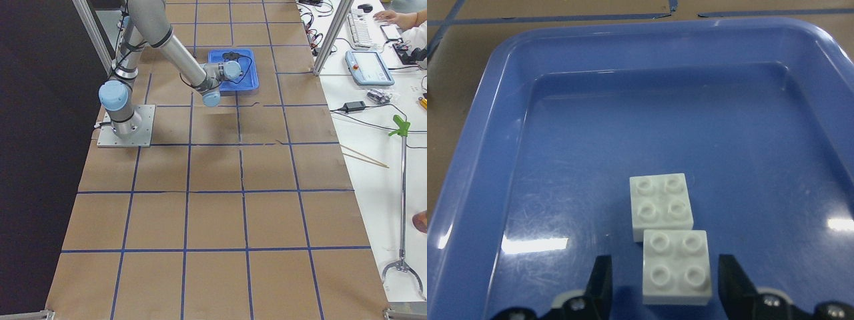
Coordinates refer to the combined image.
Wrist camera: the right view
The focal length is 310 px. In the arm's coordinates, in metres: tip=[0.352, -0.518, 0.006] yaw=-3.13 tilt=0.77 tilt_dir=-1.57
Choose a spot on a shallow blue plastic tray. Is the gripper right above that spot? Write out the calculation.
Shallow blue plastic tray: pixel (467, 186)
Spot straight below the gripper: (665, 273)
Gap right in the image ≈ -0.106 m
Gap up in the image ≈ 0.040 m
Image right, in the arm's axes = (cos(yaw), sin(yaw)) = (cos(-3.13), sin(-3.13)) = (-1.000, -0.012)
Image up, in the arm's axes = (-sin(yaw), cos(yaw)) = (0.012, -1.000)
Move = gap right × image right + gap up × image up = -0.106 × (-1.000, -0.012) + 0.040 × (0.012, -1.000) = (0.106, -0.039) m
Goal = tip + move = (0.352, -0.518) + (0.106, -0.039) = (0.458, -0.557) m
Length of the move = √(0.106² + (-0.039)²) = 0.113 m
Lined up (within 0.02 m)? 0.113 ≥ 0.02, so no
